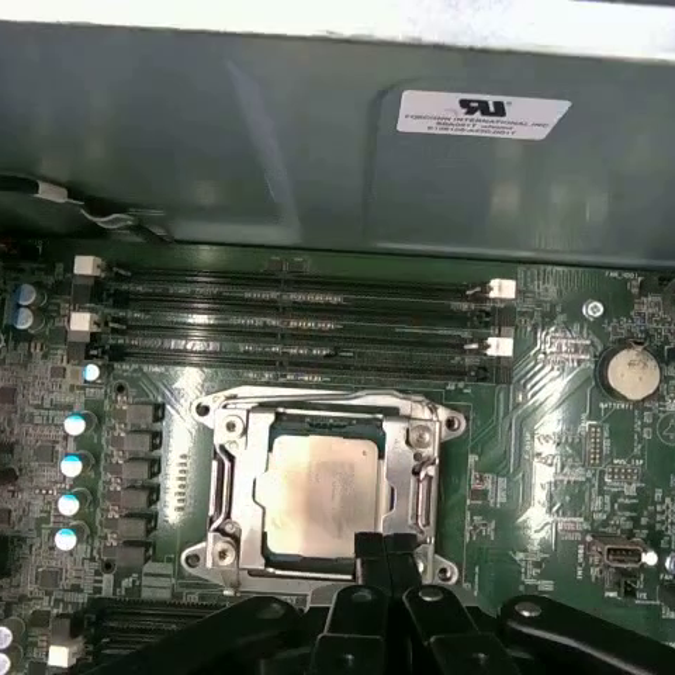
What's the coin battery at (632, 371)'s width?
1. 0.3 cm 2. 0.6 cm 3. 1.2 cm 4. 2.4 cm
4. 2.4 cm
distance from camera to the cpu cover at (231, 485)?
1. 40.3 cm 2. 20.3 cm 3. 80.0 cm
2. 20.3 cm
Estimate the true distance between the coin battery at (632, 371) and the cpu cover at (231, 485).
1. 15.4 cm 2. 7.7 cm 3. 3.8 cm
1. 15.4 cm
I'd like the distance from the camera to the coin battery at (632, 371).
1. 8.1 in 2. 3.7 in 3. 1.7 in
1. 8.1 in
